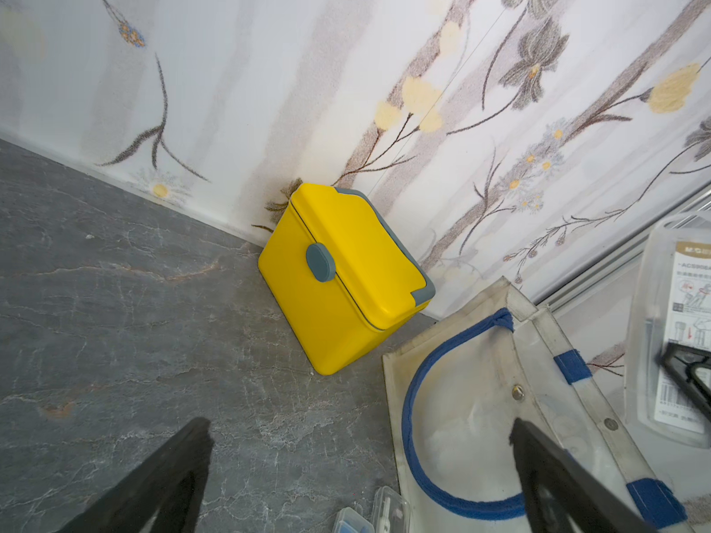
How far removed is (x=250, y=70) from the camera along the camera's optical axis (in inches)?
14.93

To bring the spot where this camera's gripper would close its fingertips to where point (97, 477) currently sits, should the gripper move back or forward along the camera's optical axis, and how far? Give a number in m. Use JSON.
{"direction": "forward", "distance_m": 0.138}

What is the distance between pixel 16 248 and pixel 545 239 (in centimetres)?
83.6

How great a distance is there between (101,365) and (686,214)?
0.983 metres

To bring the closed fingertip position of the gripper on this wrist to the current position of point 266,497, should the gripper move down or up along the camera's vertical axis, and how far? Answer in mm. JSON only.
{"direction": "down", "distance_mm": 158}

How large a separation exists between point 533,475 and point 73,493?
1.007 feet

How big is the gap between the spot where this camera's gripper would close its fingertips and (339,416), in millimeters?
326

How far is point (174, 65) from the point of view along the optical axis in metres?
0.363

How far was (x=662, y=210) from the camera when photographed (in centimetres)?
65.1

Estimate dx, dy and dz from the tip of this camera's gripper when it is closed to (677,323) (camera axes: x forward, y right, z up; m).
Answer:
(0.088, 0.202, 0.016)

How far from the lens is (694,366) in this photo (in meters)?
0.173

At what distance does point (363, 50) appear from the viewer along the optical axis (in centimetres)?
38.5

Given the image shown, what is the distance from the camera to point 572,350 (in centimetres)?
40.1

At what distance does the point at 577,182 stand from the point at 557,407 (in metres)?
0.411

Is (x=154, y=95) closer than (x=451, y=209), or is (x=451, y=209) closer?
(x=154, y=95)

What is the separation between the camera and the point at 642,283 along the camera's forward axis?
0.202 m

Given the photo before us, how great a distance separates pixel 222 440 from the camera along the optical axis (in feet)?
0.973

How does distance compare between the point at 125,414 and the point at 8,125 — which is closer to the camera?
the point at 125,414

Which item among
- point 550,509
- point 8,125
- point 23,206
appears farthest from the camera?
point 8,125

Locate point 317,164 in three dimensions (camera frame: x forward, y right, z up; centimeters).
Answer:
(47.3, -6.0, 15.3)

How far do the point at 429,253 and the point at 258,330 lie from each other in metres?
0.389

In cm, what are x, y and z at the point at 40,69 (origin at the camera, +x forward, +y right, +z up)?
(34.4, -35.8, 20.9)

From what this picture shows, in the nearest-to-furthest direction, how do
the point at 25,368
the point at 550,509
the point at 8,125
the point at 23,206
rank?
the point at 550,509 → the point at 25,368 → the point at 23,206 → the point at 8,125

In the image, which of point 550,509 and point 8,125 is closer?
point 550,509

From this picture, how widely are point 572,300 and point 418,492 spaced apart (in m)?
0.624

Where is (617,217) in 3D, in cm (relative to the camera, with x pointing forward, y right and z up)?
(64.6, 57.9, 10.1)

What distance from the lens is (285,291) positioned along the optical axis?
422mm
